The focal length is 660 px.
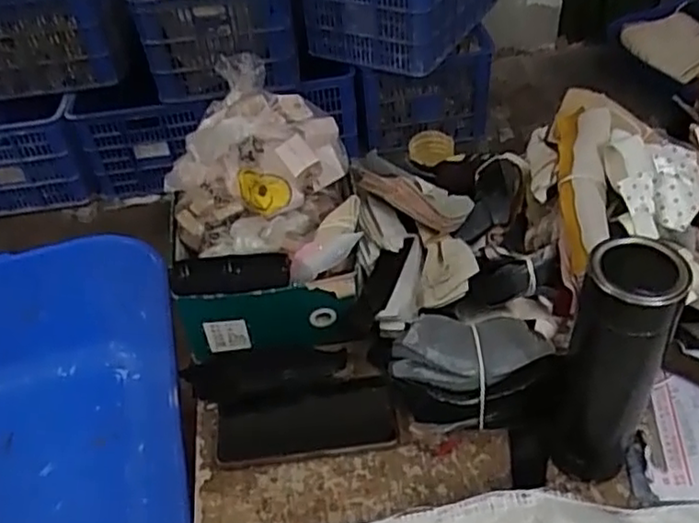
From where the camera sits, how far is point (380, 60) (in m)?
1.97

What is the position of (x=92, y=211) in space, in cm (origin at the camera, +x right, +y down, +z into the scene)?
(-77.4, -15.0, 200.5)

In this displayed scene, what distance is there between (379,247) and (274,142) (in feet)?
0.52

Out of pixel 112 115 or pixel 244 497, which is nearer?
pixel 244 497

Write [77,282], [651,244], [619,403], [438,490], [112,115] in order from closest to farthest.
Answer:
[651,244] < [619,403] < [438,490] < [77,282] < [112,115]

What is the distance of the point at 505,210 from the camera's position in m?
0.72

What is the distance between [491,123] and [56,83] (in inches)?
57.48

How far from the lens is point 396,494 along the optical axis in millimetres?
570

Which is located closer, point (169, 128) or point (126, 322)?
point (126, 322)

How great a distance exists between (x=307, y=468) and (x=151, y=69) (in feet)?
4.83

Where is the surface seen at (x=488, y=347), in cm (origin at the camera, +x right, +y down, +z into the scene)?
(11.7, 7.2, 55.9)

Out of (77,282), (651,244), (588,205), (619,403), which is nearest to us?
(651,244)

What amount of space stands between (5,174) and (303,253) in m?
1.56

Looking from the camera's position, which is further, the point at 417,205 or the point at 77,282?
the point at 77,282

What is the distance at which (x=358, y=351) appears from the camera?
2.270 feet

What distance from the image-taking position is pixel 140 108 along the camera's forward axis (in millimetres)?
1804

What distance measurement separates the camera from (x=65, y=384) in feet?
3.29

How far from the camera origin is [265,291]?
0.62 metres

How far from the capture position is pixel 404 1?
6.611ft

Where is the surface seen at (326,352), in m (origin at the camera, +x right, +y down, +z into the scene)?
(-0.024, 0.093, 0.686)

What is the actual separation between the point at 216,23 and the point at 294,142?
1.09 metres

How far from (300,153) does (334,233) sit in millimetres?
91

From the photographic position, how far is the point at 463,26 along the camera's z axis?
211.0cm
